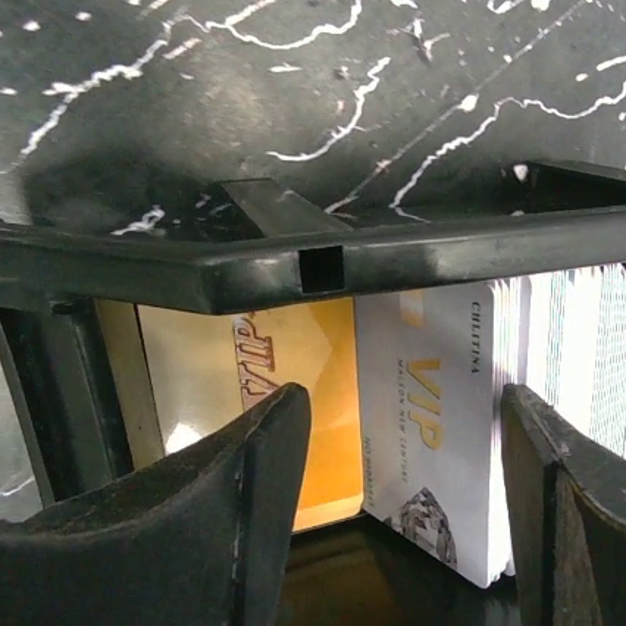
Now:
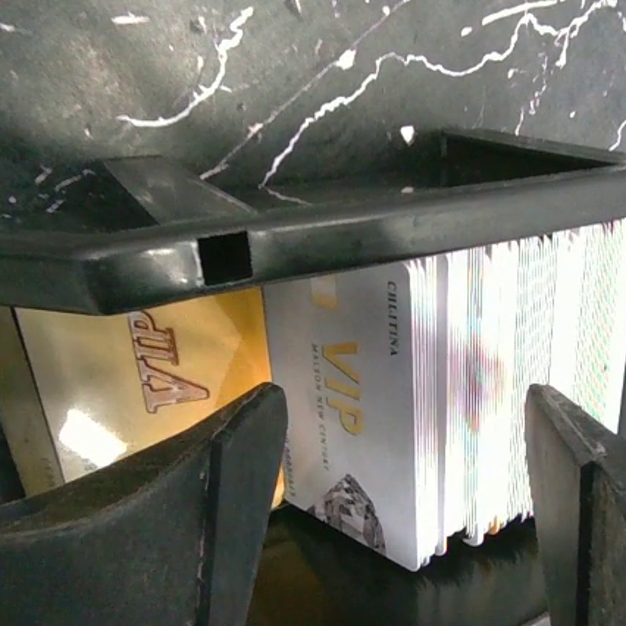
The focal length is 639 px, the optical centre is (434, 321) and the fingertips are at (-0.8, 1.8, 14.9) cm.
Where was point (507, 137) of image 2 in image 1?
[599, 168]
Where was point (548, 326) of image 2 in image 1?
out of view
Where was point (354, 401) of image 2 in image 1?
[435, 416]
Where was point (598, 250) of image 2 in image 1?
out of view
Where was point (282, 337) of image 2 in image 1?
[371, 350]
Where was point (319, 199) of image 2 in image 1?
[412, 220]
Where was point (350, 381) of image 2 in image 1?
[432, 396]
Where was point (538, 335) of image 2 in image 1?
[618, 363]
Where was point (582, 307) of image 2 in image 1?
out of view
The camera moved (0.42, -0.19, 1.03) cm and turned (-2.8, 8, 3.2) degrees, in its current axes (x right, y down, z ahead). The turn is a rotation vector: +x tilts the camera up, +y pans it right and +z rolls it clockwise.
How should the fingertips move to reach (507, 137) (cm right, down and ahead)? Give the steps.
Same point in image 1: (599, 168)
Lens distortion: small
Without the rotation = (599, 168) rotated by (2.8, -8, -3.2) degrees = (499, 132)
Shift in x = 499 - 507 = -8 px, too small to triangulate
Depth by eye: about 17.9 cm
Right of the camera = (x - centre x) * depth / focal length = (507 - 434) * 17.9 / 639 = 2.0 cm
Down from the camera = (y - centre y) * depth / focal length = (137 - 321) * 17.9 / 639 = -5.2 cm
Offset = (right, down, depth) - fingertips = (2.0, -5.2, 17.9) - (-0.8, 1.8, 14.9) = (2.8, -7.0, 3.0) cm
Between the fingers? no
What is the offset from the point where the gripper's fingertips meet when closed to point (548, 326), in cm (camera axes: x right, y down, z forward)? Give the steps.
Same point in image 1: out of view, so can't triangulate
Depth by eye: about 15.2 cm
Right of the camera = (x - centre x) * depth / focal length = (548 - 434) * 15.2 / 639 = 2.7 cm
Down from the camera = (y - centre y) * depth / focal length = (326 - 321) * 15.2 / 639 = 0.1 cm
Offset = (right, down, depth) - fingertips = (2.7, 0.1, 15.2) - (-0.8, 1.8, 14.9) = (3.5, -1.7, 0.3) cm
Between the fingers? maybe
